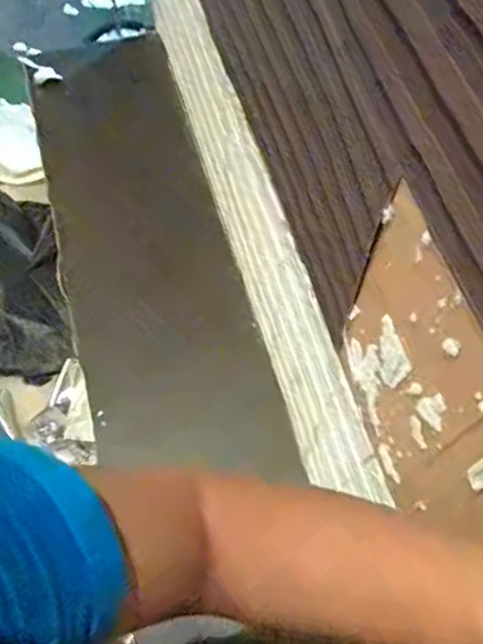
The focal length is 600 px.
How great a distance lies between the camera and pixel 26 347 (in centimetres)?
160.9

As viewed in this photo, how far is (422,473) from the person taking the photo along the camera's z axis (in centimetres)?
50.5

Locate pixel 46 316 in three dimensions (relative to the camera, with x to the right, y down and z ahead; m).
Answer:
(-0.528, -0.016, 1.643)

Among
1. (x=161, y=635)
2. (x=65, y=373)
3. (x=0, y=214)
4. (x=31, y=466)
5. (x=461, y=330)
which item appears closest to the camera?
(x=31, y=466)

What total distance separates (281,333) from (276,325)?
1.6cm

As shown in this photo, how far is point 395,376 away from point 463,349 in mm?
126

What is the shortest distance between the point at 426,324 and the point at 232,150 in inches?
28.65

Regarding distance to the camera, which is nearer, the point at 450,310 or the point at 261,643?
the point at 450,310

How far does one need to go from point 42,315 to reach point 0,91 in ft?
4.053

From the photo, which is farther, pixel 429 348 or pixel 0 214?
pixel 0 214

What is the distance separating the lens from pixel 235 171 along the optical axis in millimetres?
1080

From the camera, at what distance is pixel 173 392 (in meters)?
1.829

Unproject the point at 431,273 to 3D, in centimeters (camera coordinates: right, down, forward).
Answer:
(12.1, -3.1, 37.5)

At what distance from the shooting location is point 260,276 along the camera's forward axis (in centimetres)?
106.6

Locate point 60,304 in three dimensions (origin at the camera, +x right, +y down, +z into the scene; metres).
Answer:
(-0.490, -0.047, 1.641)

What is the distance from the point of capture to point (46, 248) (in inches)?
65.98

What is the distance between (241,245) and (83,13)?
1682 millimetres

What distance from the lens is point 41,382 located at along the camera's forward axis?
1579mm

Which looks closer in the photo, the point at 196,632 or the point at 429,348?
the point at 429,348

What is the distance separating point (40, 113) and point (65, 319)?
0.534m

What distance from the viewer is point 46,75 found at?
1.484m

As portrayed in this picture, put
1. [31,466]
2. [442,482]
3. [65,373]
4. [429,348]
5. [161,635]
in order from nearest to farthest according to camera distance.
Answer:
[31,466] < [429,348] < [442,482] < [161,635] < [65,373]

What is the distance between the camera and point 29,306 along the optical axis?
1.640m
